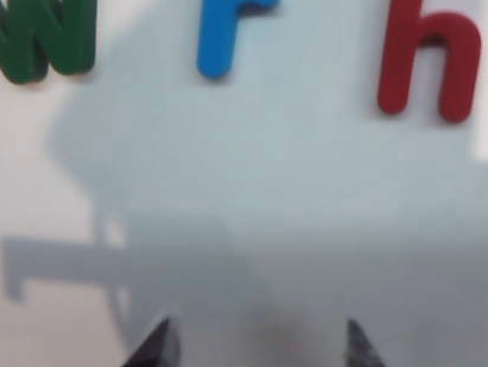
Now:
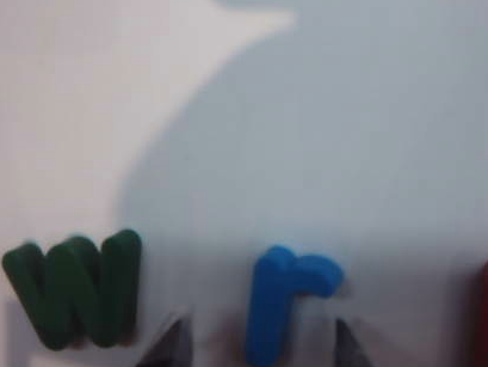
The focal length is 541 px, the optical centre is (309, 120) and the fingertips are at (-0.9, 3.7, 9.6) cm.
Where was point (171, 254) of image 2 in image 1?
out of view
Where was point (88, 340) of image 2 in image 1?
[51, 69]
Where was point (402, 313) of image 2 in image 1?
[329, 24]
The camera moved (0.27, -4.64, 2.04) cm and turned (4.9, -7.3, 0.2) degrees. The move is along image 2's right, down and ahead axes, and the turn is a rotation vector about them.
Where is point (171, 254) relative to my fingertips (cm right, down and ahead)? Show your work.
Same point in image 1: out of view, so can't triangulate
Depth by eye: about 11.4 cm
Right of the camera = (x - centre x) * depth / focal length = (171 - 309) * 11.4 / 541 = -2.9 cm
Down from the camera = (y - centre y) * depth / focal length = (254 - 120) * 11.4 / 541 = 2.8 cm
Offset = (right, down, depth) - fingertips = (-2.9, 2.8, 11.4) - (-0.9, 3.7, 9.6) = (-2.0, -0.9, 1.8) cm
Would the fingertips close on that exact spot? no
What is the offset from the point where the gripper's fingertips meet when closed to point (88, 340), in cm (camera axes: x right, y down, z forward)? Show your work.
Same point in image 1: (51, 69)
Lens distortion: small
Corrected for the turn = (51, 69) rotated by (-4.9, 7.3, -0.2) degrees = (132, 118)
Parallax in y = 118 - 340 = -222 px
Pixels from centre = 118 - 120 = -2 px
Depth = (focal length * move down - pixels from centre * move ahead) / parallax = (541 * (-4.64) - (-2) * 2.04) / (-222) = (-2510.24 - (-4.08)) / (-222) = -2506.16 / (-222) = 11.3 cm
Right of the camera = (x - centre x) * depth / focal length = (88 - 309) * 11.3 / 541 = -4.6 cm
Down from the camera = (y - centre y) * depth / focal length = (340 - 120) * 11.3 / 541 = 4.6 cm
Offset = (right, down, depth) - fingertips = (-4.6, 4.6, 11.3) - (-0.9, 3.7, 9.6) = (-3.7, 0.9, 1.7) cm
Would the fingertips close on that exact spot? maybe
